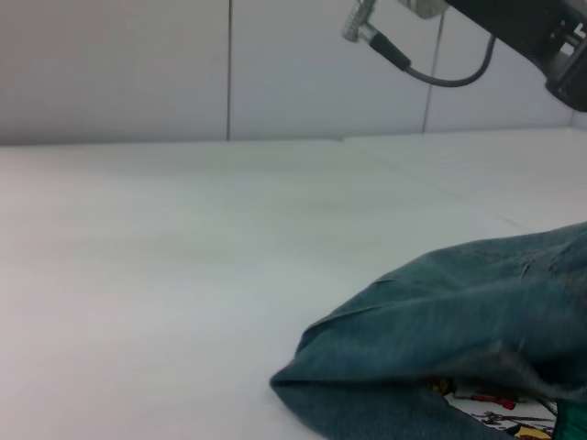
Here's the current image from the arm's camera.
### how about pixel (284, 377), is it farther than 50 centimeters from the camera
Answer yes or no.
no

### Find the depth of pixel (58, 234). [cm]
51.4 centimeters

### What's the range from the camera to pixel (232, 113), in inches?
34.4 inches

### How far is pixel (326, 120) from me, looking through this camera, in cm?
95.0 centimeters

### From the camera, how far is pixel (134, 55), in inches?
30.8 inches

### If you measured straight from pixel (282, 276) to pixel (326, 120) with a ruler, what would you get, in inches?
21.1 inches

